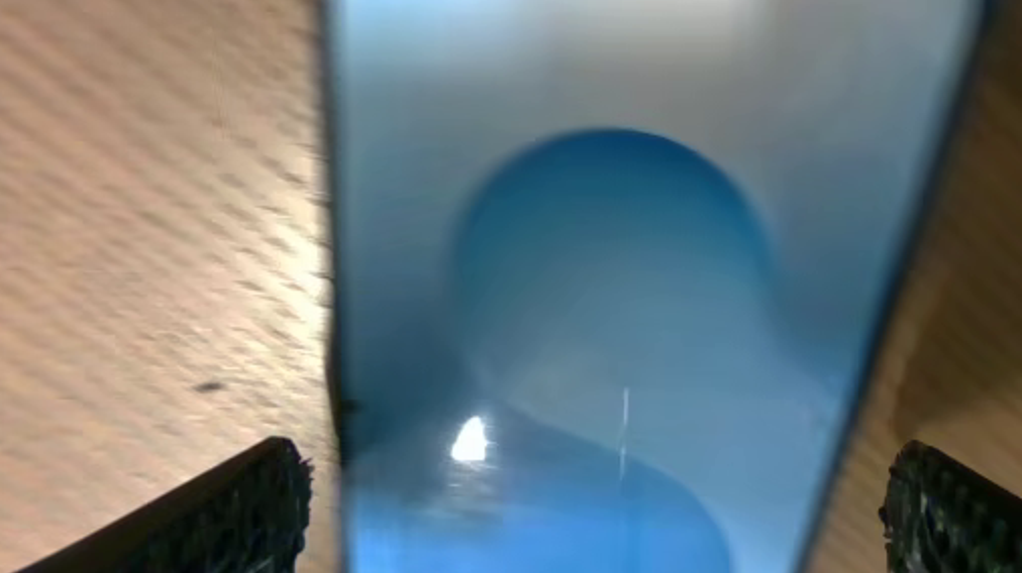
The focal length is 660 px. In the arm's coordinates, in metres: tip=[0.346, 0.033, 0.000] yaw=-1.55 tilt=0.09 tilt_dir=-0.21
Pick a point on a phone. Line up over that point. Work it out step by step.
Phone: at (647, 65)
Where the gripper would land: (597, 432)
Gap right in the picture ≈ 0.006 m
Gap up in the picture ≈ 0.057 m
Picture right, in the arm's axes = (cos(yaw), sin(yaw)) = (cos(-1.55), sin(-1.55)) = (0.021, -1.000)
Picture up, in the arm's axes = (-sin(yaw), cos(yaw)) = (1.000, 0.021)
Move = gap right × picture right + gap up × picture up = 0.006 × (0.021, -1.000) + 0.057 × (1.000, 0.021) = (0.057, -0.005) m
Goal = tip + move = (0.346, 0.033) + (0.057, -0.005) = (0.403, 0.028) m
Distance to move = √(0.057² + (-0.005)²) = 0.057 m
Lined up to begin with (within 0.02 m)? 0.057 ≥ 0.02, so no
